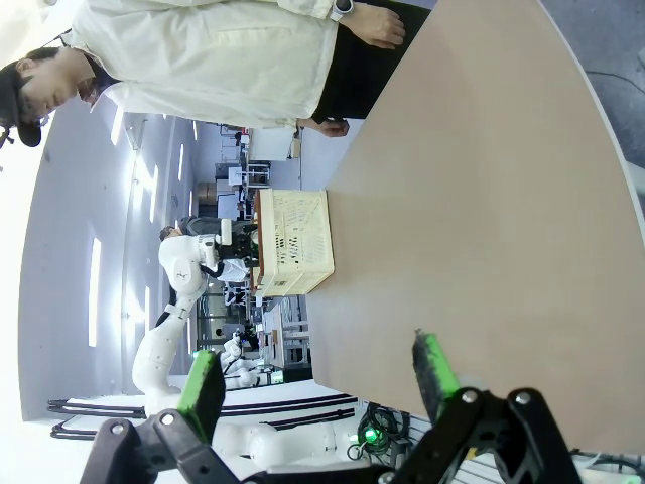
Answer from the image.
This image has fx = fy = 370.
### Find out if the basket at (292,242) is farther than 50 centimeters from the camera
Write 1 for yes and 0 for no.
1

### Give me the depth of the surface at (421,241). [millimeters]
566 millimeters

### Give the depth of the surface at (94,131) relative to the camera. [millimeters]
2891 millimeters

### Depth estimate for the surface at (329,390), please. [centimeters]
201.6 centimeters

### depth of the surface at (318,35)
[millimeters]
696 millimeters

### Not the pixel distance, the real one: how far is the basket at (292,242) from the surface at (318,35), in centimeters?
54.6 centimeters

